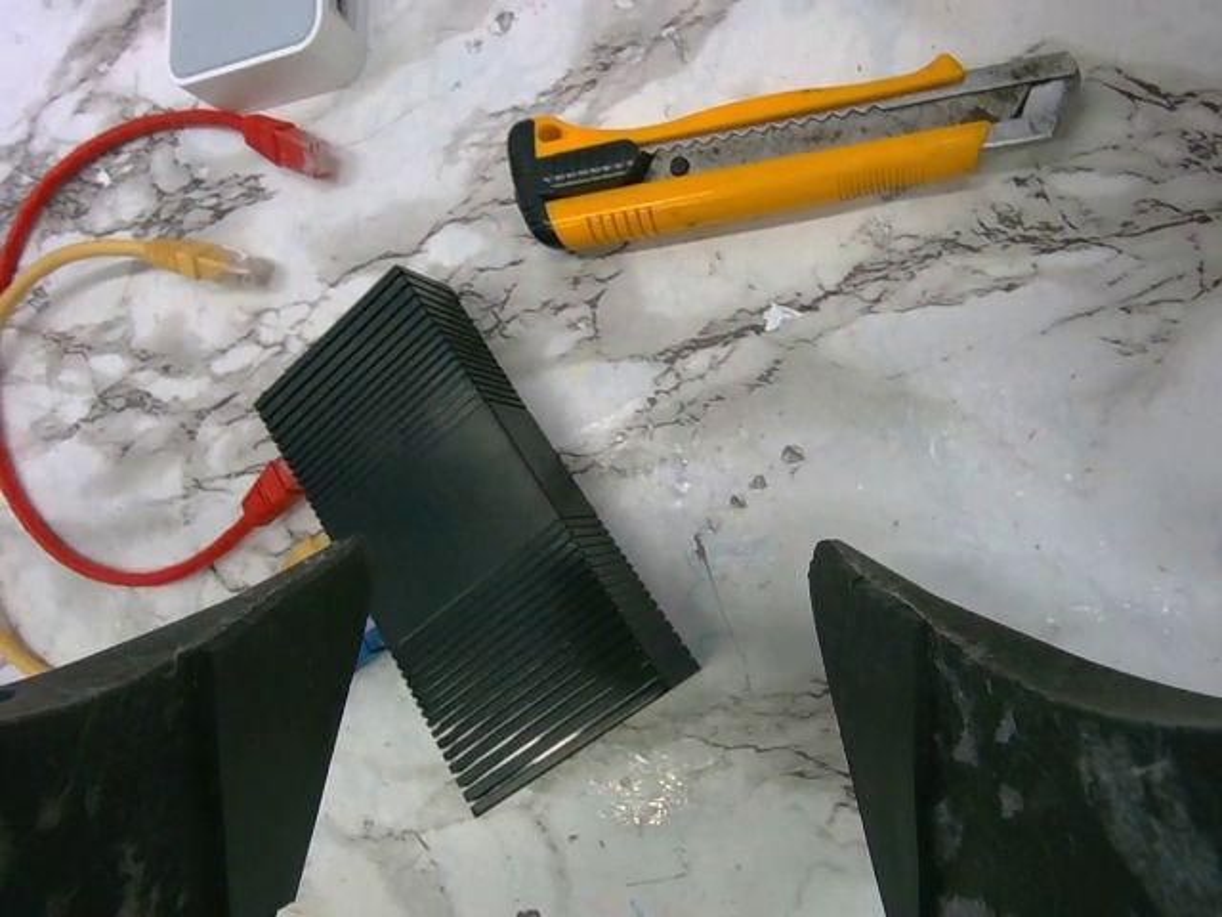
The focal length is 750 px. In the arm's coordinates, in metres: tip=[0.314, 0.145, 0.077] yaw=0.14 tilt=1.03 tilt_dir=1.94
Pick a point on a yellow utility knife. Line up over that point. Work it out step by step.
Yellow utility knife: at (787, 151)
Going straight down, the gripper lands at: (679, 559)
Error right in the picture: about 0.038 m
Error up in the picture: about 0.103 m
Picture right, in the arm's axes = (cos(yaw), sin(yaw)) = (cos(0.14), sin(0.14)) = (0.990, 0.140)
Picture up, in the arm's axes = (-sin(yaw), cos(yaw)) = (-0.140, 0.990)
Move = error right * picture right + error up * picture up = 0.038 * (0.990, 0.140) + 0.103 * (-0.140, 0.990) = (0.023, 0.107) m
Target = tip + move = (0.314, 0.145) + (0.023, 0.107) = (0.337, 0.252) m
Distance to move = sqrt(0.023^2 + 0.107^2) = 0.109 m
Lined up to begin with (within 0.02 m)? 0.109 >= 0.02, so no
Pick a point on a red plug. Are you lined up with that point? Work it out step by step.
Red plug: at (277, 142)
Going straight down, the gripper lands at: (679, 559)
Error right in the picture: about -0.131 m
Error up in the picture: about 0.143 m
Picture right, in the arm's axes = (cos(yaw), sin(yaw)) = (cos(0.14), sin(0.14)) = (0.990, 0.140)
Picture up, in the arm's axes = (-sin(yaw), cos(yaw)) = (-0.140, 0.990)
Move = error right * picture right + error up * picture up = -0.131 * (0.990, 0.140) + 0.143 * (-0.140, 0.990) = (-0.150, 0.123) m
Target = tip + move = (0.314, 0.145) + (-0.150, 0.123) = (0.164, 0.268) m
Distance to move = sqrt((-0.150)^2 + 0.123^2) = 0.194 m
Lined up (within 0.02 m)? 0.194 >= 0.02, so no
